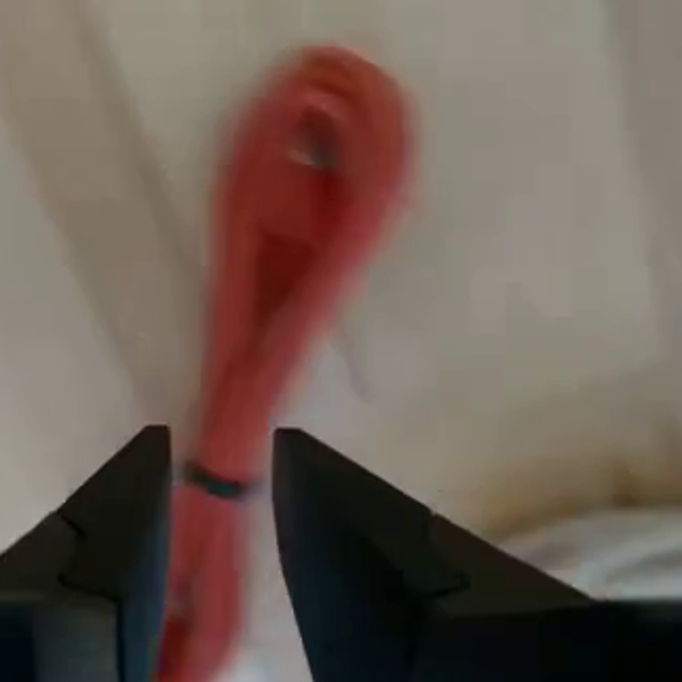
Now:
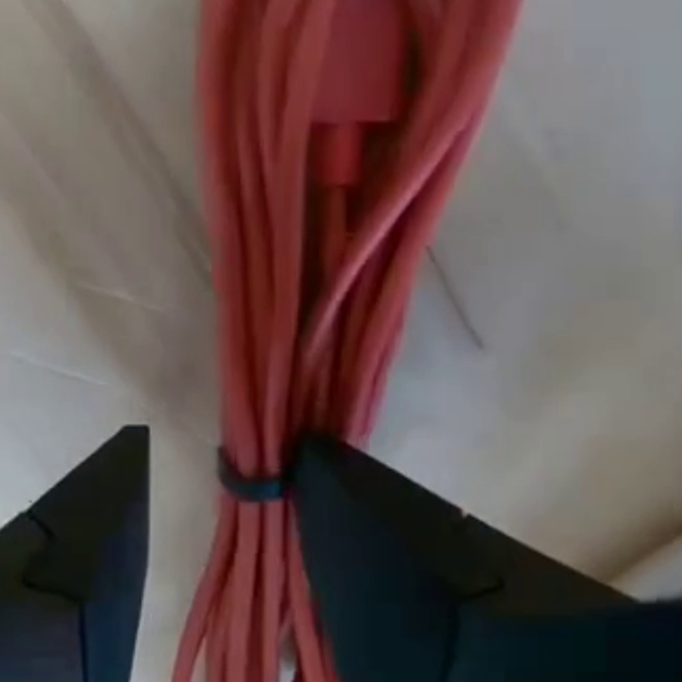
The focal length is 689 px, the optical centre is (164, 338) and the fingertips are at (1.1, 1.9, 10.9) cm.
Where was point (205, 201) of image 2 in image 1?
[211, 272]
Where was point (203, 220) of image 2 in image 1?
[205, 285]
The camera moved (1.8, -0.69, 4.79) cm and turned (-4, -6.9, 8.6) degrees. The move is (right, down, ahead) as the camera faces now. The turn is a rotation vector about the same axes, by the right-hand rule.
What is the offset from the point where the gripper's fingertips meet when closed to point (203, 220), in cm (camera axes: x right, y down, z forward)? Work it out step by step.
In image 1: (205, 285)
Lens distortion: small
Corrected for the turn = (205, 285) rotated by (4, 6.9, -8.6) degrees = (277, 223)
Shift in x = 277 - 203 = 74 px
Pixels from centre = 277 - 164 = 113 px
Depth = (focal length * move right - pixels from centre * move ahead) / shift = (689 * 1.8 - 113 * 4.79) / 74 = (1240.2 - 541.27) / 74 = 698.93 / 74 = 9.4 cm
Right of the camera = (x - centre x) * depth / focal length = (203 - 164) * 9.4 / 689 = 0.5 cm
Down from the camera = (y - centre y) * depth / focal length = (220 - 338) * 9.4 / 689 = -1.6 cm
From the fingertips = (right, down, depth) - fingertips = (0.5, -1.6, 9.4) - (1.1, 1.9, 10.9) = (-0.6, -3.5, -1.5) cm
Between the fingers? no
